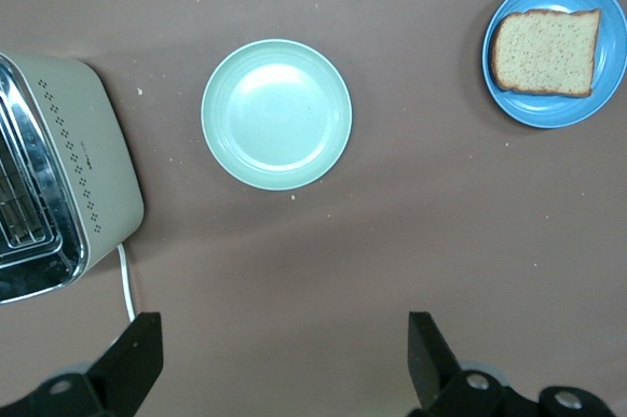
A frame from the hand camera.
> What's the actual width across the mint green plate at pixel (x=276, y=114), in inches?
7.9 inches
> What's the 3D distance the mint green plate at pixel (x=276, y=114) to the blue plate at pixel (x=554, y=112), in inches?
14.9 inches
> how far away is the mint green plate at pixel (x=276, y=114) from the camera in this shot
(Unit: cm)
56.7 centimetres
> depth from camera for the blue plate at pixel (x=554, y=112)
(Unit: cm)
56.9 centimetres
